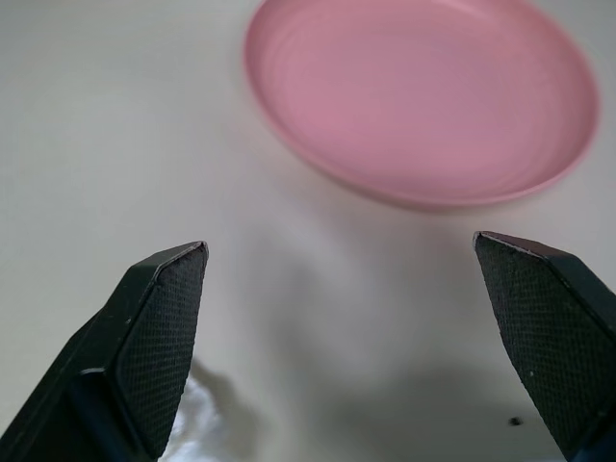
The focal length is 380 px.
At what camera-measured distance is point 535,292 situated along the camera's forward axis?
76mm

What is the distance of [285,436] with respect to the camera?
0.446 ft

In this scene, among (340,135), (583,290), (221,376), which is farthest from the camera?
(340,135)

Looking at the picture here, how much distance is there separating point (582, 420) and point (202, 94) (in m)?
0.215

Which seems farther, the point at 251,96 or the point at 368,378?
the point at 251,96

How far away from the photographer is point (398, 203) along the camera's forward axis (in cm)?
19.1

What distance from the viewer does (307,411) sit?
14.1 cm

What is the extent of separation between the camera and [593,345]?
0.201ft

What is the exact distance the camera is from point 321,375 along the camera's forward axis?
14.8 cm

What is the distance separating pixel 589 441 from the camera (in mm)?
62

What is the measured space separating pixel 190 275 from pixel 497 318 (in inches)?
2.95

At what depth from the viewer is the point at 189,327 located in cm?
8.6

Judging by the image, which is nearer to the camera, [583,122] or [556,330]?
[556,330]

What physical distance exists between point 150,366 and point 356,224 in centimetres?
13.0

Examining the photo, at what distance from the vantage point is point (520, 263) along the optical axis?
81 mm

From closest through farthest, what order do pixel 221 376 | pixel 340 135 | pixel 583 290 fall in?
pixel 583 290
pixel 221 376
pixel 340 135

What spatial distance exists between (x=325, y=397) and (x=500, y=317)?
79 millimetres

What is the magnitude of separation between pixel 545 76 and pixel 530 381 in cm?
23.8

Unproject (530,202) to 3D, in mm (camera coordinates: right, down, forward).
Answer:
(119, -14, 198)

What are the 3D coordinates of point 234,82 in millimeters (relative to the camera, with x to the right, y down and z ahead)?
(-41, -87, 224)

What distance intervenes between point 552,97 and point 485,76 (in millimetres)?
43

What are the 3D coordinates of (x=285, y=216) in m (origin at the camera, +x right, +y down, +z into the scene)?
(-0.009, -0.007, 0.182)
